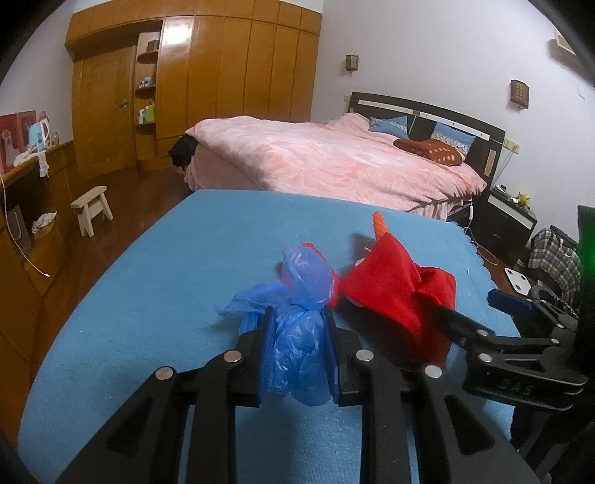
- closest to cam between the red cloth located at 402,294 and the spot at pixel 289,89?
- the red cloth located at 402,294
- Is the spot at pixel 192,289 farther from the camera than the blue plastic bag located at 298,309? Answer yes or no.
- yes
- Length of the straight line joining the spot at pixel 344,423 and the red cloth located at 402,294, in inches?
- 4.5 inches
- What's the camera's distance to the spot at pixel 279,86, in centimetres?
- 260.7 centimetres
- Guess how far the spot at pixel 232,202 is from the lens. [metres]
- 0.404 metres
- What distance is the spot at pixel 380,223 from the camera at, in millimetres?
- 281 millimetres
